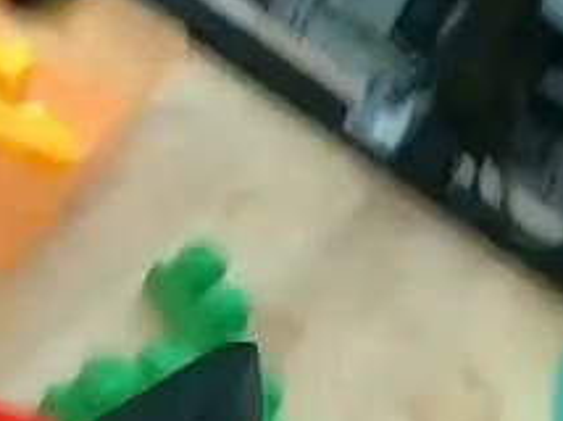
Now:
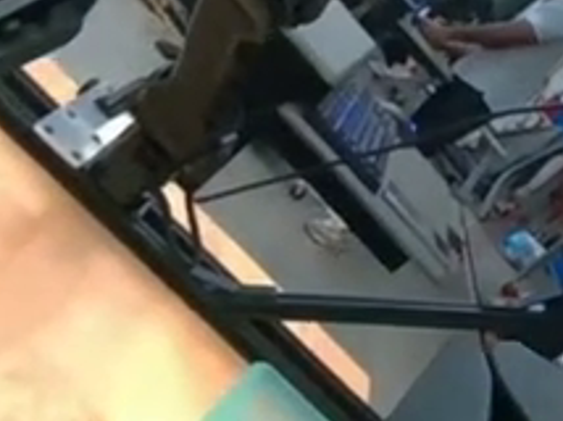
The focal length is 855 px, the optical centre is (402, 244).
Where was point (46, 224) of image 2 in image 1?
[373, 201]
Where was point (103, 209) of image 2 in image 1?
[419, 179]
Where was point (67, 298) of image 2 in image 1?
[411, 263]
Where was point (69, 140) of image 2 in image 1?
[375, 127]
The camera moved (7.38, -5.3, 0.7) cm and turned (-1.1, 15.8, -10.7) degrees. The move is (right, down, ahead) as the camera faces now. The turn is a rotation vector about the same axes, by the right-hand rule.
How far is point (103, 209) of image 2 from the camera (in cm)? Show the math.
In image 1: (419, 179)
Lens distortion: small
With the camera's turn undone = (419, 179) rotated by (1.1, -15.8, 10.7) degrees = (194, 142)
Shift in x = 194 - 103 = 91 px
Pixels from centre = 194 - 402 = -208 px
Depth = (focal length · move right - pixels from centre · move ahead) / shift = (855 · 7.38 - (-208) · 0.7) / 91 = (6309.9 - (-145.6)) / 91 = 6455.5 / 91 = 70.9 cm
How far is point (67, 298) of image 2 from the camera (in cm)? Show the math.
In image 1: (411, 263)
Lens distortion: small
With the camera's turn undone = (411, 263) rotated by (1.1, -15.8, 10.7) degrees = (169, 226)
Shift in x = 169 - 67 = 102 px
Pixels from centre = 169 - 402 = -233 px
Depth = (focal length · move right - pixels from centre · move ahead) / shift = (855 · 7.38 - (-233) · 0.7) / 102 = (6309.9 - (-163.1)) / 102 = 6473 / 102 = 63.5 cm
